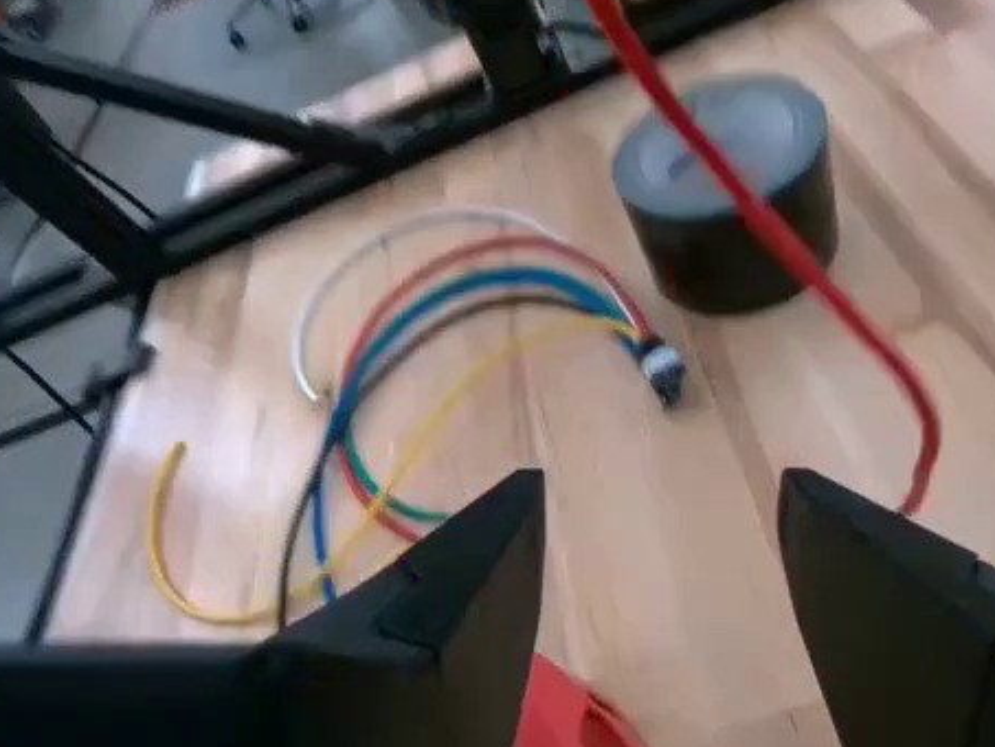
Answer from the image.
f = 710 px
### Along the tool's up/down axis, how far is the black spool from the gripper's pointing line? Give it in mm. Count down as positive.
-53

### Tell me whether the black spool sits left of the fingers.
no

